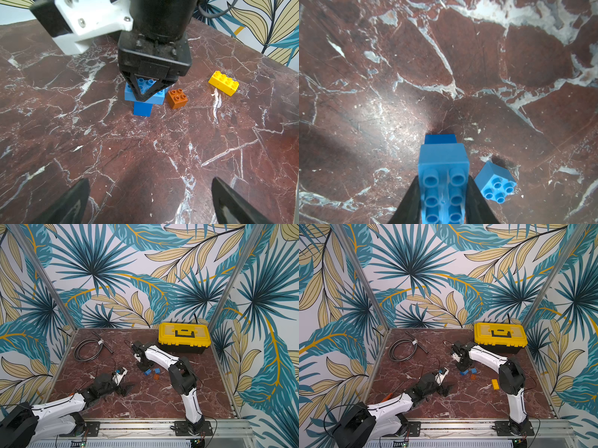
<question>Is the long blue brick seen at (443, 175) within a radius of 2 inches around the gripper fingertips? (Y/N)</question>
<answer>Y</answer>
